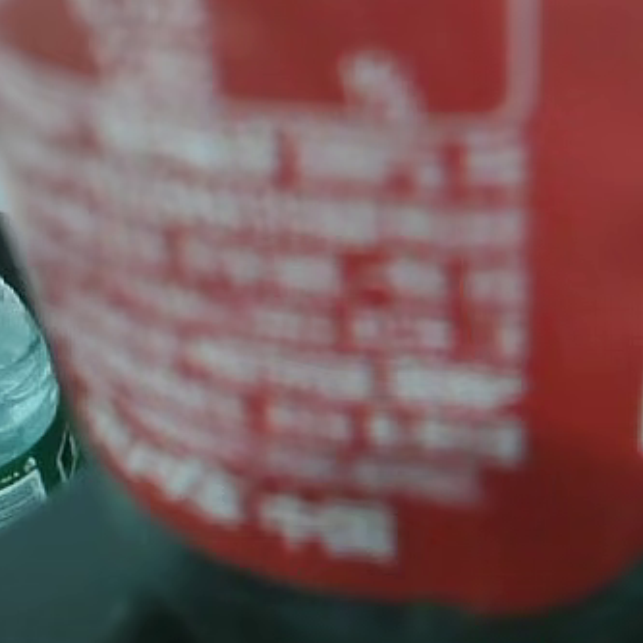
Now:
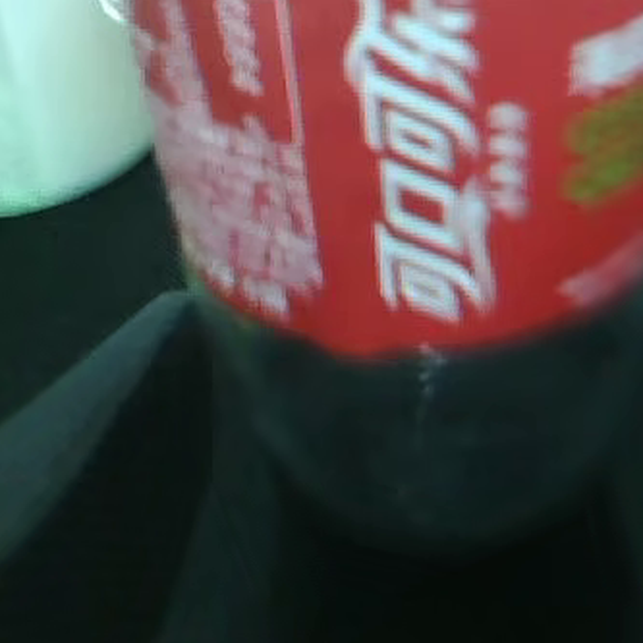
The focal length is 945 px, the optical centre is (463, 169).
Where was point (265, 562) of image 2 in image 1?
out of view
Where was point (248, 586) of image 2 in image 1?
out of view
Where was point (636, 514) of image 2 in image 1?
out of view
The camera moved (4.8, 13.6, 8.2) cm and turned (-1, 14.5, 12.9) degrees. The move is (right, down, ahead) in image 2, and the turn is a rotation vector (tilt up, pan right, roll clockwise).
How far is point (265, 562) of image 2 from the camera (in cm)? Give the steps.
Same point in image 1: out of view, so can't triangulate
Depth by eye ≈ 19.0 cm
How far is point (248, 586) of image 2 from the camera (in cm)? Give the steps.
Same point in image 1: out of view, so can't triangulate
Depth by eye ≈ 18.6 cm
